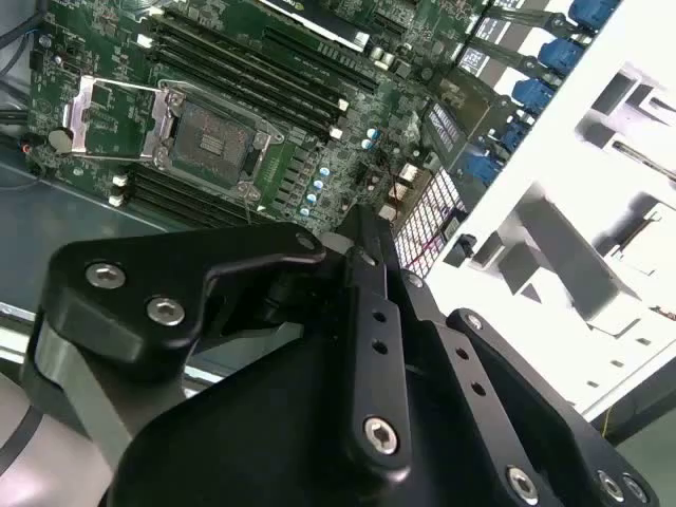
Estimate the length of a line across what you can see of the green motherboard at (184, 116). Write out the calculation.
Actual size ≈ 31.6 cm
Opposite edges: (30, 116), (421, 116)
Apparent size = 421 - 30 = 391 px
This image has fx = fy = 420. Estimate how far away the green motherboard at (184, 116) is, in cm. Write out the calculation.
Depth = focal length · actual size / apparent size = 420 · 31.6 / 391 = 33.9 cm
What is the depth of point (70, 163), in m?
0.356
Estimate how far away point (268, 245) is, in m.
0.102
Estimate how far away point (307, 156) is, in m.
0.345
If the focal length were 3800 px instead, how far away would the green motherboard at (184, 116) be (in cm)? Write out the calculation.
Depth = focal length · actual size / apparent size = 3800 · 31.6 / 391 = 307.1 cm
